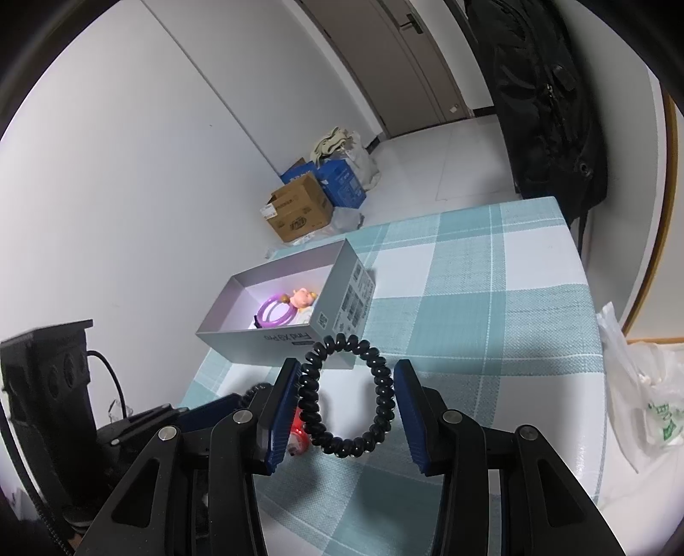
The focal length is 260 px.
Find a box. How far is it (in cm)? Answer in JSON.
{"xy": [298, 209], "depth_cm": 110.8}
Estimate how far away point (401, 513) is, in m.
0.113
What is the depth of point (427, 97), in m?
1.722
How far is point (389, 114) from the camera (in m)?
1.996
